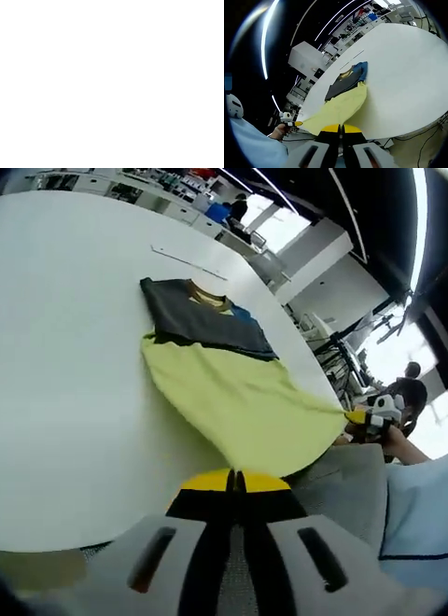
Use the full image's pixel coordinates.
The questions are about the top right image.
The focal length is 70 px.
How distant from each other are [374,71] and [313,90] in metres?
1.298

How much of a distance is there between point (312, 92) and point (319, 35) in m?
4.687

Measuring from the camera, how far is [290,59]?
2.687m

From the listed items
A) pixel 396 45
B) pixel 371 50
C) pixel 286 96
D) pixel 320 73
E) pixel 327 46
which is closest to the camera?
pixel 396 45

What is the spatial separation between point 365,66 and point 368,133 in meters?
0.299

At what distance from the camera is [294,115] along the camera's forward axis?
166.91 inches

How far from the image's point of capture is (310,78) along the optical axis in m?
3.435

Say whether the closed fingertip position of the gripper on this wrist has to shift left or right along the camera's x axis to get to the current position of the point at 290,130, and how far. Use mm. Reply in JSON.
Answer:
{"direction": "left", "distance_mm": 338}

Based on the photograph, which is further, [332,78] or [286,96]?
[286,96]

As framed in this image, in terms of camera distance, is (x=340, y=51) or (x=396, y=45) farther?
(x=340, y=51)

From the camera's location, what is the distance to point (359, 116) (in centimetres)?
21.6

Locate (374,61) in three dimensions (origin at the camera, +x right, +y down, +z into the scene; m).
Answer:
(0.165, -0.136, 0.311)

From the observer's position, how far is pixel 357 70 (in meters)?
0.371

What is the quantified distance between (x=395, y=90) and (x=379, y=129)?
0.110 metres

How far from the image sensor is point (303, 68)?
301.0 centimetres

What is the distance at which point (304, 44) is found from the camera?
9.171 feet

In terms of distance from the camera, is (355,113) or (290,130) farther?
(290,130)

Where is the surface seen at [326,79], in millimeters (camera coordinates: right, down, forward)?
(-164, -122, 901)

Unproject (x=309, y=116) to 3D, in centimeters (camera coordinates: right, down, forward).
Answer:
(-30.7, 26.8, 65.8)

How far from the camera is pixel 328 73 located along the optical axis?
107.3 cm

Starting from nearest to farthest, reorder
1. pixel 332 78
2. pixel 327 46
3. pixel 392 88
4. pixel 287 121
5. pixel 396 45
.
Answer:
pixel 392 88, pixel 396 45, pixel 287 121, pixel 332 78, pixel 327 46

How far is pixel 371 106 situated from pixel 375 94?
1.70 inches

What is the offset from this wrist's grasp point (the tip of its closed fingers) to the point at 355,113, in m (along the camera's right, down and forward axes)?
(0.041, 0.024, 0.111)

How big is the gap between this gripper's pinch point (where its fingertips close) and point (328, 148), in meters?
0.080

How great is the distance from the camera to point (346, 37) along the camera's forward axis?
4.535 m

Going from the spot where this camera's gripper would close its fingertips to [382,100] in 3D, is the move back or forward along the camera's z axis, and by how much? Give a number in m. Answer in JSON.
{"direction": "forward", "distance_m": 0.053}

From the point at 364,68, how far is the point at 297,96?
6875mm
